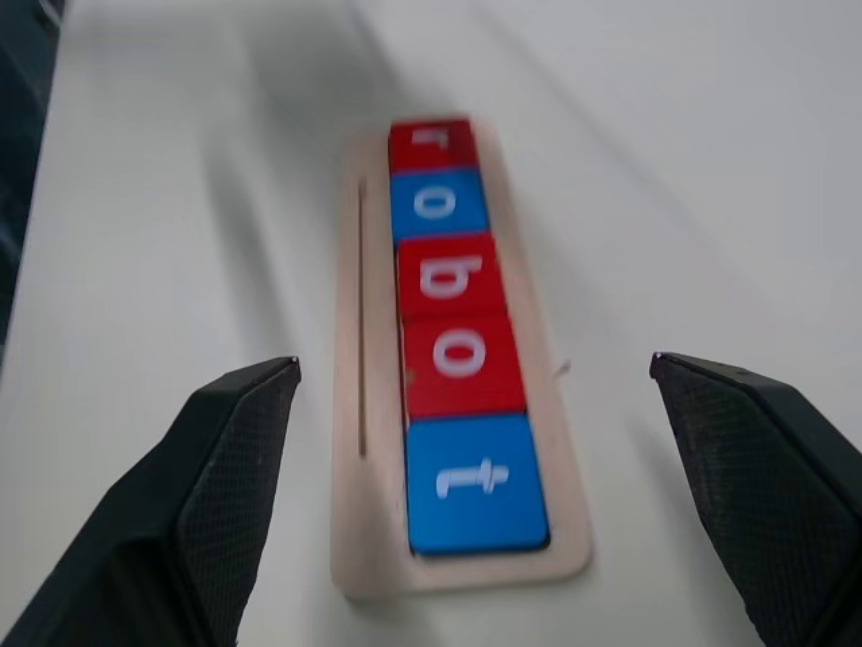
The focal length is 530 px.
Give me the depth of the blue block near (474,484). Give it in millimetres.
122 millimetres
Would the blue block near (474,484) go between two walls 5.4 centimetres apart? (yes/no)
yes
